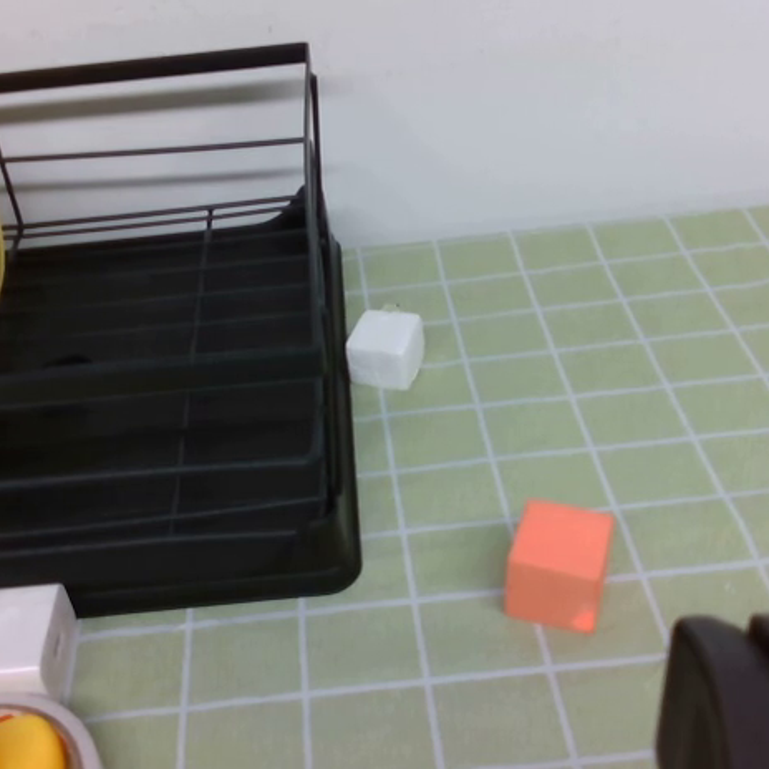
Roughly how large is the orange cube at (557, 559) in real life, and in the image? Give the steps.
Real span ≈ 5.3 cm
Endpoints: (544, 626), (568, 506)
Span in the image = √((568 − 544)² + (626 − 506)²) = 122 px
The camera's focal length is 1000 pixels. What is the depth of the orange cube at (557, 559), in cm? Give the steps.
Depth = focal length × real span / span in the image = 1000 × 5.3 / 122 = 43.4 cm
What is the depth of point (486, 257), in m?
0.655
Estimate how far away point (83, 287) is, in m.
0.636
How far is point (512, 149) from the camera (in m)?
0.654
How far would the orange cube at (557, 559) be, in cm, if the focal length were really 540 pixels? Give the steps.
Depth = focal length × real span / span in the image = 540 × 5.3 / 122 = 23.5 cm
